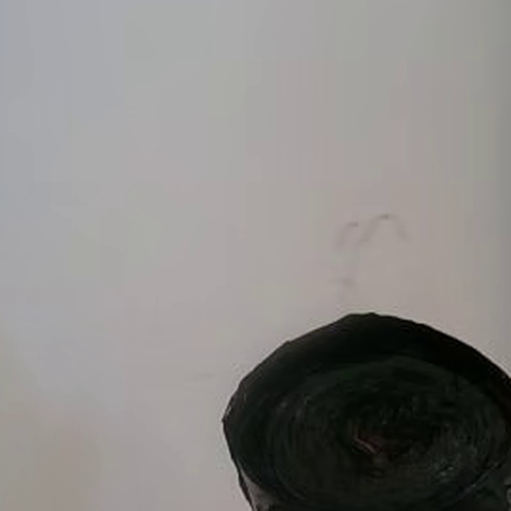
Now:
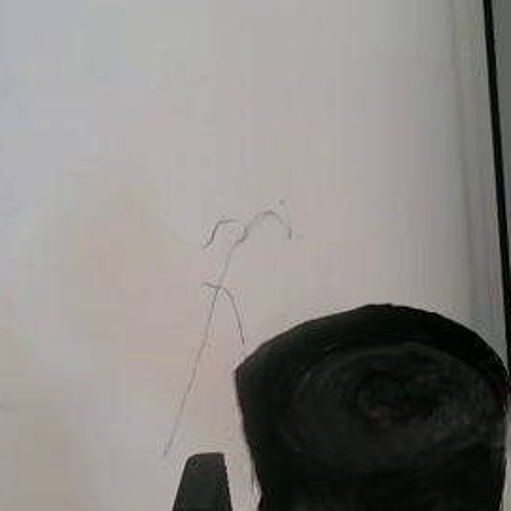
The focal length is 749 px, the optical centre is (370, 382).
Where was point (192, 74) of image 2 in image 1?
[325, 97]
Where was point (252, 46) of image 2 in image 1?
[373, 68]
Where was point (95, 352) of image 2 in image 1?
[251, 338]
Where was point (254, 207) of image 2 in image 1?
[374, 211]
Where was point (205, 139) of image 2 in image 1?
[335, 153]
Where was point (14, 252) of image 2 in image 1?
[195, 254]
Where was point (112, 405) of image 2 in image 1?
hidden
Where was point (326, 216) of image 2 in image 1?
[435, 218]
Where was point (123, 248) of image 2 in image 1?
[273, 250]
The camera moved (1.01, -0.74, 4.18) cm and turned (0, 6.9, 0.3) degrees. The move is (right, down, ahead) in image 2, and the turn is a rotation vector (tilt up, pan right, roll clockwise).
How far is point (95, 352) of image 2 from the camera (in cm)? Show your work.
In image 1: (251, 338)
Lens distortion: small
Corrected for the turn = (251, 338) rotated by (0, -6.9, -0.3) degrees = (156, 338)
Shift in x = 156 − 95 = 61 px
Pixels from centre = 156 − 370 = -214 px
Depth = (focal length × move right − pixels from centre × move ahead) / shift = (749 × 1.01 − (-214) × 4.18) / 61 = (756.49 − (-894.52)) / 61 = 1651.01 / 61 = 27.1 cm
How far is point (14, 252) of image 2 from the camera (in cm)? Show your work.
In image 1: (195, 254)
Lens distortion: small
Corrected for the turn = (195, 254) rotated by (0, -6.9, -0.3) degrees = (96, 251)
Shift in x = 96 − 14 = 82 px
Pixels from centre = 96 − 370 = -274 px
Depth = (focal length × move right − pixels from centre × move ahead) / shift = (749 × 1.01 − (-274) × 4.18) / 82 = (756.49 − (-1145.32)) / 82 = 1901.81 / 82 = 23.2 cm
